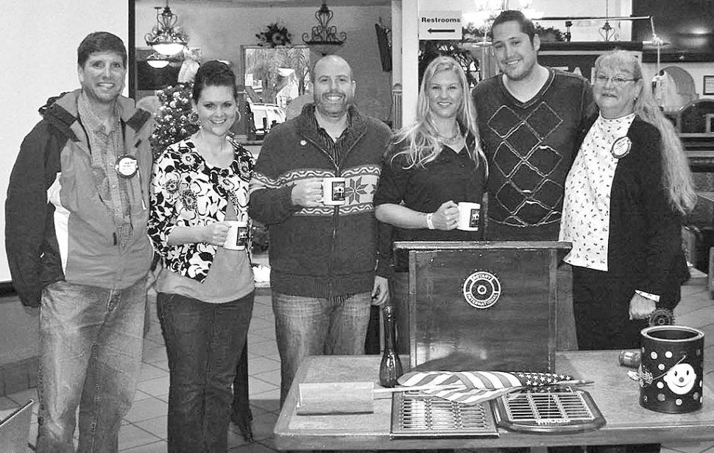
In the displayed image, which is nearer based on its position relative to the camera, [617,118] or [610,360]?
[610,360]

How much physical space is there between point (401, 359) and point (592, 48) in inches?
301

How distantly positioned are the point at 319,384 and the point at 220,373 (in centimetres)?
112

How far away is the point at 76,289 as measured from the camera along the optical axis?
325 centimetres

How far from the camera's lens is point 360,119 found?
3.57 meters

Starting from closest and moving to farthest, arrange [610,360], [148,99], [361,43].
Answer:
[610,360]
[148,99]
[361,43]

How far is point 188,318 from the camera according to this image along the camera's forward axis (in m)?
3.29

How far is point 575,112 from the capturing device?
349 cm

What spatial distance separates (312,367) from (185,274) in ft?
2.60

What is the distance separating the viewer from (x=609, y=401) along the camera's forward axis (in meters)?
2.33

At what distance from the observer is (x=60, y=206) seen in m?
3.23

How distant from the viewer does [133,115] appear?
134 inches

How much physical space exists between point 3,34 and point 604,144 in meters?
3.19

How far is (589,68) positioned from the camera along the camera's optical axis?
9.51 m

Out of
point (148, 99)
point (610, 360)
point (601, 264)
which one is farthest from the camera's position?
point (148, 99)

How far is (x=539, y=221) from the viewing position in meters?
3.48

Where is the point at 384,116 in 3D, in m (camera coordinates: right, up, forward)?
(0.49, 1.95, 16.64)

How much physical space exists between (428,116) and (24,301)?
62.6 inches

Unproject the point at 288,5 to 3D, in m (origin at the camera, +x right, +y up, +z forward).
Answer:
(-1.22, 3.94, 16.67)

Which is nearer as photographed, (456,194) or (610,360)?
(610,360)

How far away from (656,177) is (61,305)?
6.82 feet

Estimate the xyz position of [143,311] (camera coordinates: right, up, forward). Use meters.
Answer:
(-0.81, -0.32, 3.52)
